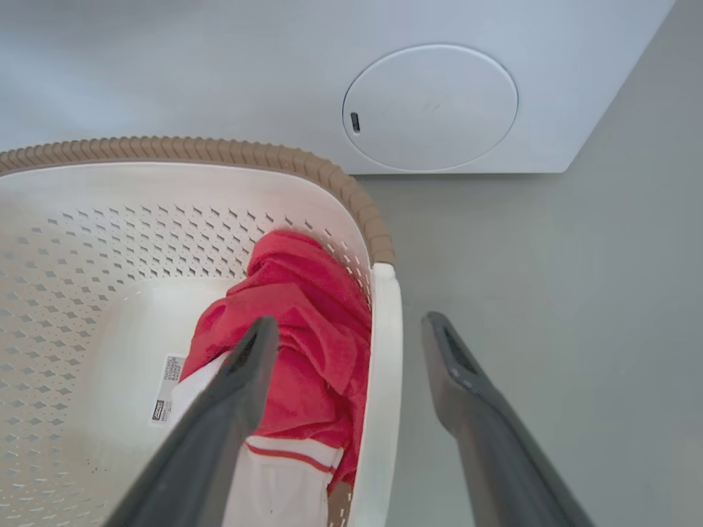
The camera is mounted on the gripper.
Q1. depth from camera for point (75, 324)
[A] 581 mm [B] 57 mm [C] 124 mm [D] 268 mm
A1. D

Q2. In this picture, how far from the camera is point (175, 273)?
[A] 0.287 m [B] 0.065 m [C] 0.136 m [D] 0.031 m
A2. A

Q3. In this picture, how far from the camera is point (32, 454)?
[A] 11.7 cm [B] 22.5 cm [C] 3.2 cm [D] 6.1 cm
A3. B

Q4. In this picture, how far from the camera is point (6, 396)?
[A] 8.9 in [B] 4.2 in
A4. A

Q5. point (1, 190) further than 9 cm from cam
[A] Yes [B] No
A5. A

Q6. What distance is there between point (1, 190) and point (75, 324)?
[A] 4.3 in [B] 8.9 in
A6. A

